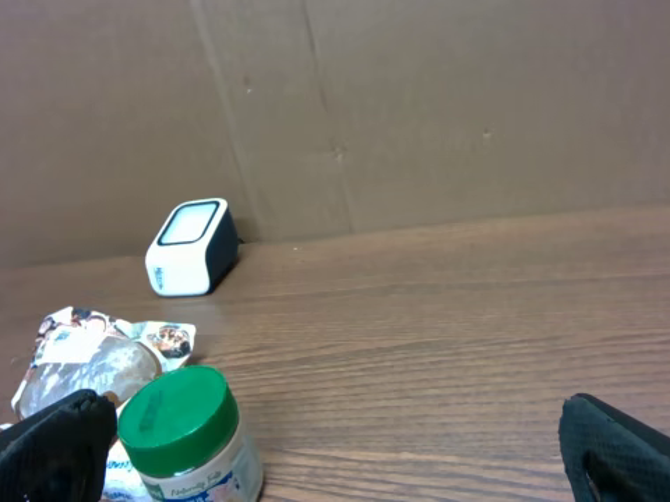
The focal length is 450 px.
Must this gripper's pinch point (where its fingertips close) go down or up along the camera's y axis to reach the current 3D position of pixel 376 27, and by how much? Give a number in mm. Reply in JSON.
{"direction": "up", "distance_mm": 300}

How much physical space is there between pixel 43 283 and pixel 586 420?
0.848 metres

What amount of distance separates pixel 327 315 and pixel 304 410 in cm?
13.1

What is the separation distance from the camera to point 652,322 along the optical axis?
36.1cm

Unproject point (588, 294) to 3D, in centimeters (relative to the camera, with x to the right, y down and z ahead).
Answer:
(23.5, 4.1, 41.3)

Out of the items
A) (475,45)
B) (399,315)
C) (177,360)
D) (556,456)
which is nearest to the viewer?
(556,456)

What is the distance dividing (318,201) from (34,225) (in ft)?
1.800

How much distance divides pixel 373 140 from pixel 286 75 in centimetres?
13.9

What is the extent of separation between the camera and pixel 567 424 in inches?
3.59

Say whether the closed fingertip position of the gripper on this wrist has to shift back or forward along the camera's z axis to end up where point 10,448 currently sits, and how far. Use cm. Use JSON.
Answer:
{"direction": "back", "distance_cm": 2.6}

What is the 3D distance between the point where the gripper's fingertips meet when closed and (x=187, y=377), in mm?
225

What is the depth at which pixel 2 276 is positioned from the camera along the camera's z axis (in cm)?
82.6

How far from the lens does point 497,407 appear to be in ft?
1.054

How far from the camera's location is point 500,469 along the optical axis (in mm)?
278

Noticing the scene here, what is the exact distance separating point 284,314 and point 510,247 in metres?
0.271

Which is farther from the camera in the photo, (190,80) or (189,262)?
(190,80)

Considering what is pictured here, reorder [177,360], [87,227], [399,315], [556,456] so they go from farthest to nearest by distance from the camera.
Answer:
[87,227]
[399,315]
[177,360]
[556,456]

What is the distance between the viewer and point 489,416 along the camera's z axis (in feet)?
1.038

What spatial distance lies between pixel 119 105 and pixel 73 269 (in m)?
0.298

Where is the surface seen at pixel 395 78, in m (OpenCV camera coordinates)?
(0.075, -0.212, 0.552)

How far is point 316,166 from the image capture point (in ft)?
2.068

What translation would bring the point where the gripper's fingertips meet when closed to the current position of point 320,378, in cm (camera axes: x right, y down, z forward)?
(-1.4, 7.6, 29.6)

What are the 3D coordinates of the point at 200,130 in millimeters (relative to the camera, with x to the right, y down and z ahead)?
(-192, -173, 650)

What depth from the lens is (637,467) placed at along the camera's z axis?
0.069 meters

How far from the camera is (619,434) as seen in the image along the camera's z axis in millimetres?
74

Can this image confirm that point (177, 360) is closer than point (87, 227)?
Yes

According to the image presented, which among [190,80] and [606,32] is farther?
[190,80]
